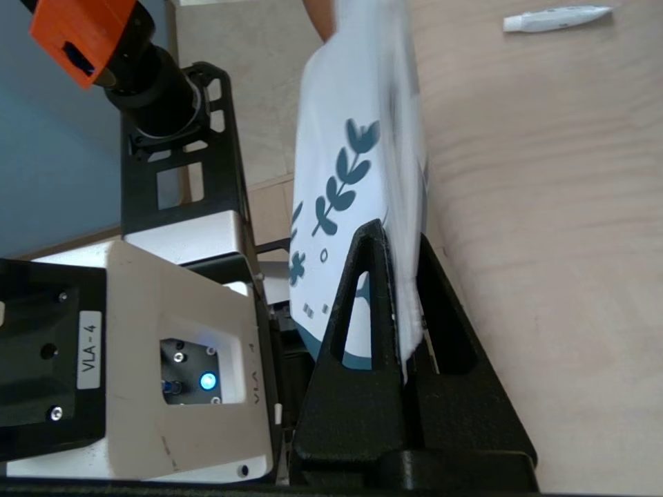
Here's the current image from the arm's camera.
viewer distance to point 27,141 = 34.1 in
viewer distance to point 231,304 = 17.2 in
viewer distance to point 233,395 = 16.9 in
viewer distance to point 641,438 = 8.8 in
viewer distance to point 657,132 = 10.6 in
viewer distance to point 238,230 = 20.1 in
